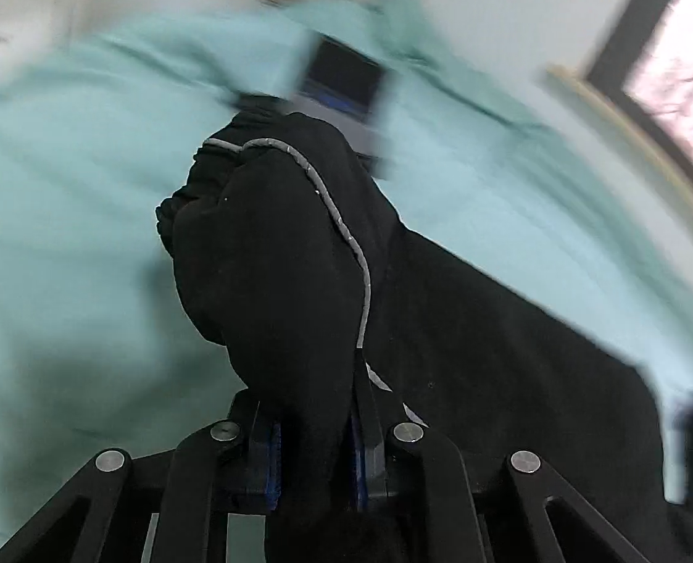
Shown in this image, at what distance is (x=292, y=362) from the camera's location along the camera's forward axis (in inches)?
3.16

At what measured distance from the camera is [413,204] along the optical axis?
14.19 inches

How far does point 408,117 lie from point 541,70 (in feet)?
1.500

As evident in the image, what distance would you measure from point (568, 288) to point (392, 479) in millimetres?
413

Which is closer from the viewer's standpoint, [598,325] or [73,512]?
[73,512]

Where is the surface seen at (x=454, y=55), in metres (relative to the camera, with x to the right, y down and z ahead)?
(0.232, -0.460, 0.670)

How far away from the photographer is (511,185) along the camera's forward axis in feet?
1.631

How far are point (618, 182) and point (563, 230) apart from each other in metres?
0.355

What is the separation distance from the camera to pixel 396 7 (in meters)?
0.659

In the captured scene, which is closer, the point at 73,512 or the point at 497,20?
the point at 73,512

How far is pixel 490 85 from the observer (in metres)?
0.656

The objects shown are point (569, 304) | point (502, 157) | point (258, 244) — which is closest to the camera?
point (258, 244)

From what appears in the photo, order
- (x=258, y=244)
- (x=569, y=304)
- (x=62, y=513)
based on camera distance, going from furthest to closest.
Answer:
(x=569, y=304), (x=258, y=244), (x=62, y=513)

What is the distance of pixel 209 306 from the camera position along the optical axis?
3.30 inches

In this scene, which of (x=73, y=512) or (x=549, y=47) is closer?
(x=73, y=512)

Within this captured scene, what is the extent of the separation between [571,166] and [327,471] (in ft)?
2.332

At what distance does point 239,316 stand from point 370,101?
308mm

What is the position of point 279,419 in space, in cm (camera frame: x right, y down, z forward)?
(-1.5, 3.1, 8.2)

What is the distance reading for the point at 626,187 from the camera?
2.124ft

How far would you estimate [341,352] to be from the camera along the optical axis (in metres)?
0.087

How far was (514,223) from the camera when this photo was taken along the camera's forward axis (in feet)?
1.400

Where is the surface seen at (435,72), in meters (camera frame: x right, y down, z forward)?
(0.175, -0.393, 0.637)

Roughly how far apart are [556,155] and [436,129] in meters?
0.278
